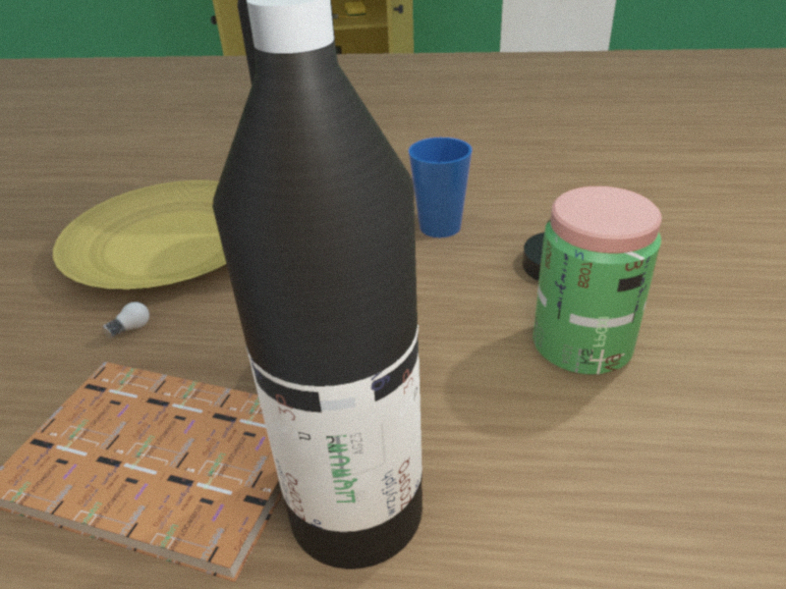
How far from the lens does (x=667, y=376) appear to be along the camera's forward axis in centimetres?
49.8

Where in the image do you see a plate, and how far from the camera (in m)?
(143, 238), 0.700 m

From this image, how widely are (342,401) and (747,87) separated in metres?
0.996

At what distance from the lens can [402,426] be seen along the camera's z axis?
1.074 ft

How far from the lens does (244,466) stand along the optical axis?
42.5 centimetres

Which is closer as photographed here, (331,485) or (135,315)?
(331,485)

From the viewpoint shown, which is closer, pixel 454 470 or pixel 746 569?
pixel 746 569

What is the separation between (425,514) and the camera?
408 mm

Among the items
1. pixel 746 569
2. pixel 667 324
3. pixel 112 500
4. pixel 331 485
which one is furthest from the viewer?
pixel 667 324

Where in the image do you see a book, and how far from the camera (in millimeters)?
(151, 469), 427 millimeters

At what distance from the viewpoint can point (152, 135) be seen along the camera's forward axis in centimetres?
95.2

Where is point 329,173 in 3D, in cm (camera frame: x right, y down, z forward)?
(-2.4, -4.6, 23.9)

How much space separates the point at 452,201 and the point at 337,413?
394mm

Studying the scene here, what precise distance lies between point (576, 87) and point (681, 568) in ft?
2.775

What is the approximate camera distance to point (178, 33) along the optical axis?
2.588m

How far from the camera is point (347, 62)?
1.208 metres

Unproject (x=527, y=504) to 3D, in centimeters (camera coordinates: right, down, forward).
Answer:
(8.8, 13.7, 41.1)

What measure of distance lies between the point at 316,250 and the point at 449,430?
25.9 centimetres

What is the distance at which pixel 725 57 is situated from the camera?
112.9 centimetres
